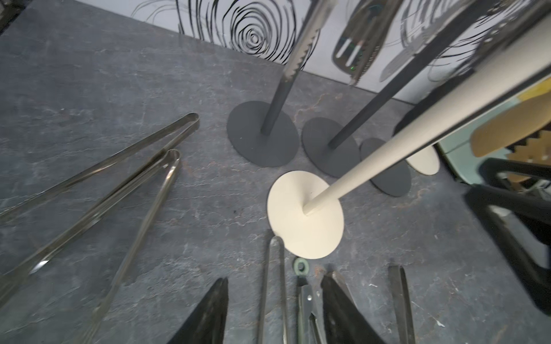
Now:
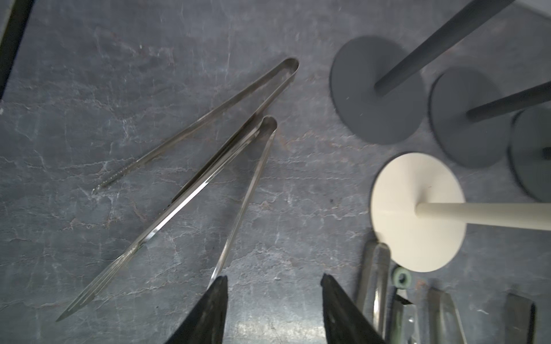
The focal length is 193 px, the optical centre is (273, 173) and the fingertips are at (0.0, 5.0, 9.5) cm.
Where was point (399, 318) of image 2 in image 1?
[300, 300]
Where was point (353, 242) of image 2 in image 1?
[256, 242]
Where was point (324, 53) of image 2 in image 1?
[222, 111]
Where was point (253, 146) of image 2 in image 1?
[162, 175]
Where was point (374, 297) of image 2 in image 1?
[279, 288]
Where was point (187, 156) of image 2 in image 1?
[97, 187]
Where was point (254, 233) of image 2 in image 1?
[162, 247]
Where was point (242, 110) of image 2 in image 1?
[153, 150]
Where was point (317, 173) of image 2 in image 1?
[221, 191]
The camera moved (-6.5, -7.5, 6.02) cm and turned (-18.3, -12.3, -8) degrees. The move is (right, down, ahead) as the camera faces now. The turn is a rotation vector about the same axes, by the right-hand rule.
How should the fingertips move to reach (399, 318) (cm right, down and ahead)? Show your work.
Same point in image 1: (300, 300)
Lens distortion: small
Corrected for the turn = (300, 300) rotated by (18.3, 12.3, 8) degrees = (325, 233)
Parallax in y = 233 - 318 = -85 px
Pixels from centre = 233 - 173 = 60 px
Depth = (focal length * move down - pixels from centre * move ahead) / parallax = (193 * (-7.5) - 60 * 6.02) / (-85) = (-1447.5 - 361.2) / (-85) = -1808.7 / (-85) = 21.3 cm
Right of the camera: about 14.0 cm
Down from the camera: about 15.0 cm
Offset = (right, down, depth) - fingertips = (14.0, 15.0, 21.3) - (0.0, 5.0, 9.5) = (14.0, 10.0, 11.8) cm
Between the fingers? no
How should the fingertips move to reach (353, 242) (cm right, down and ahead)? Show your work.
Same point in image 1: (256, 242)
Lens distortion: small
Corrected for the turn = (256, 242) rotated by (18.3, 12.3, 8) degrees = (293, 178)
Parallax in y = 178 - 242 = -64 px
Pixels from centre = 178 - 173 = 5 px
Depth = (focal length * move down - pixels from centre * move ahead) / parallax = (193 * (-7.5) - 5 * 6.02) / (-64) = (-1447.5 - 30.1) / (-64) = -1477.6 / (-64) = 23.1 cm
Right of the camera: about 9.6 cm
Down from the camera: about 7.7 cm
Offset = (right, down, depth) - fingertips = (9.6, 7.7, 23.1) - (0.0, 5.0, 9.5) = (9.6, 2.7, 13.6) cm
Between the fingers? no
